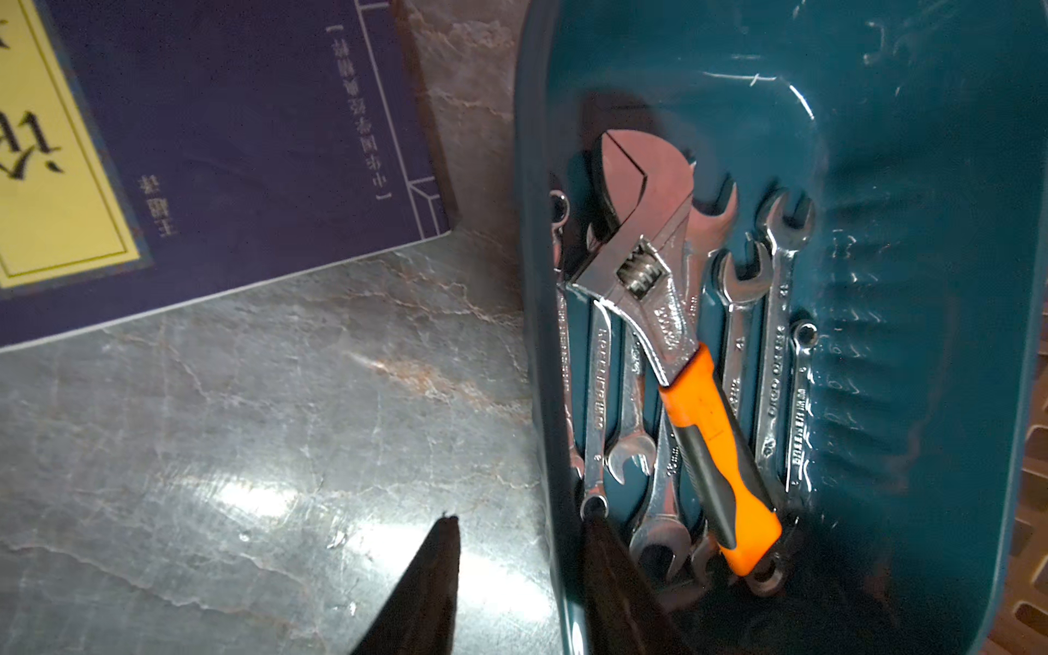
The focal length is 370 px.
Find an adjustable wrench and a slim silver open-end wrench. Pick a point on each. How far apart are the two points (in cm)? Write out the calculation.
Adjustable wrench: at (631, 276), depth ≈ 13.5 cm
Slim silver open-end wrench: at (787, 237), depth ≈ 16.1 cm
Offset across the image ≈ 7.9 cm
Depth offset = 16.1 − 13.5 = 2.6 cm
Total distance = √(offset across the image² + depth offset²) = √(7.9² + 2.6²) = 8.3 cm
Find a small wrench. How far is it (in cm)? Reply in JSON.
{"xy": [595, 499], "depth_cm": 15.8}
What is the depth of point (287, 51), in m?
0.108
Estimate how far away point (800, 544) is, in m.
0.184
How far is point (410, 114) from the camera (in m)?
0.119
